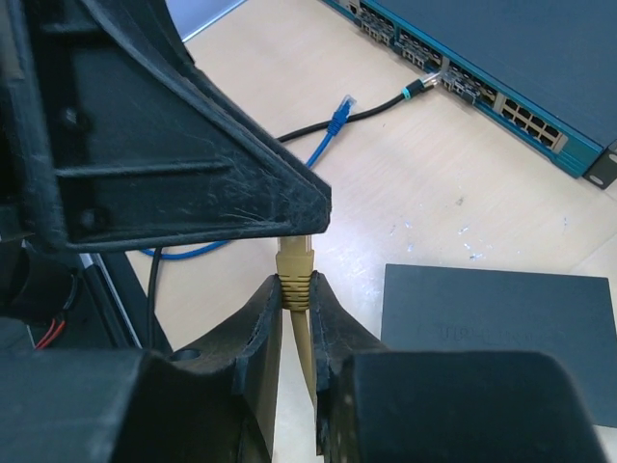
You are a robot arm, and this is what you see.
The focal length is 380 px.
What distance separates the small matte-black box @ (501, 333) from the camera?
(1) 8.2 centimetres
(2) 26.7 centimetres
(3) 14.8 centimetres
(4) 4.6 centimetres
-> 2
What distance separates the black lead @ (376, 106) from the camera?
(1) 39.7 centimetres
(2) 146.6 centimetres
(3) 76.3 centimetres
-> 1
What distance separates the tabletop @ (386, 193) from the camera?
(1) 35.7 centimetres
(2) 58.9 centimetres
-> 1
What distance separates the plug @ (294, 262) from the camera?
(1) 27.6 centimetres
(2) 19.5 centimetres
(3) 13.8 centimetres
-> 3
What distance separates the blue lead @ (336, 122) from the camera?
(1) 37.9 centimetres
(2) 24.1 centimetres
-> 1
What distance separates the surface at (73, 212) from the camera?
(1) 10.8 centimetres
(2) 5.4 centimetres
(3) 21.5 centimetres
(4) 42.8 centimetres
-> 1
